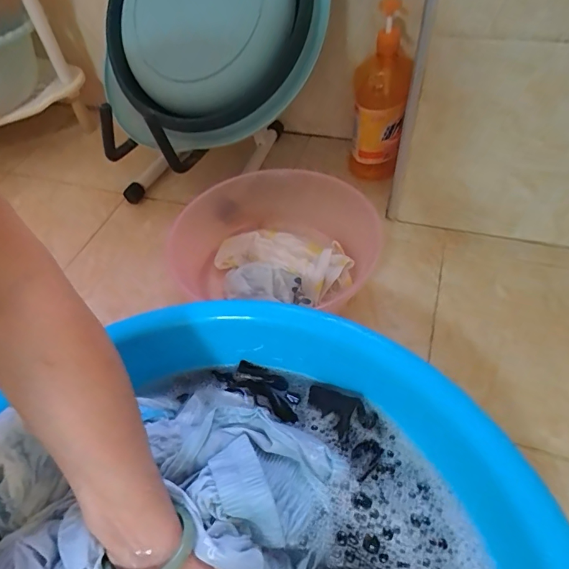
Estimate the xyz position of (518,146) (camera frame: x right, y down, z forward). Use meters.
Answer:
(0.320, -0.187, 0.570)

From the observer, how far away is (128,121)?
0.690 m

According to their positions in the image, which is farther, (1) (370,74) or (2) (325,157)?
(2) (325,157)

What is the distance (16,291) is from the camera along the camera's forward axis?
0.241 meters

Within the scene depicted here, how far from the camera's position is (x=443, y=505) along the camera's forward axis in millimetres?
333

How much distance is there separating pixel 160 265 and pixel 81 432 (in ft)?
1.450

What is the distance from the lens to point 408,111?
57.8cm

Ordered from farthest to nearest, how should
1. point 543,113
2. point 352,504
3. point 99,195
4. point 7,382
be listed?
point 99,195
point 543,113
point 352,504
point 7,382

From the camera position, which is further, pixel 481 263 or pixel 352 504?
pixel 481 263

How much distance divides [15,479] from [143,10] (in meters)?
0.674

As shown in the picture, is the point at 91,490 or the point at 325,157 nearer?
the point at 91,490

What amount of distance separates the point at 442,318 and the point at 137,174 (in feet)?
2.205

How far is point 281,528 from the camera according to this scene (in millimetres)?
325

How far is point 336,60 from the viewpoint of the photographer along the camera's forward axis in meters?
0.737

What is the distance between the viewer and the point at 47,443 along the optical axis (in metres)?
0.278

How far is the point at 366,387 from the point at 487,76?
1.302ft

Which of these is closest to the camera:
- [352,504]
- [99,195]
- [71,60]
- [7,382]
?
[7,382]

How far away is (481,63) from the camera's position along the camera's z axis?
0.486 m

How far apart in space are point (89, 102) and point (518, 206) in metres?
0.921

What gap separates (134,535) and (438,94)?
1.889ft

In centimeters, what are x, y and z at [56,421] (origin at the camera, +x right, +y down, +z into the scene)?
(-15.2, 9.2, 26.9)

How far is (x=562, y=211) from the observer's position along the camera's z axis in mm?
617

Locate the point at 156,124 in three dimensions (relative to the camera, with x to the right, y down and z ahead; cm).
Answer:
(-18.1, -22.5, 58.5)
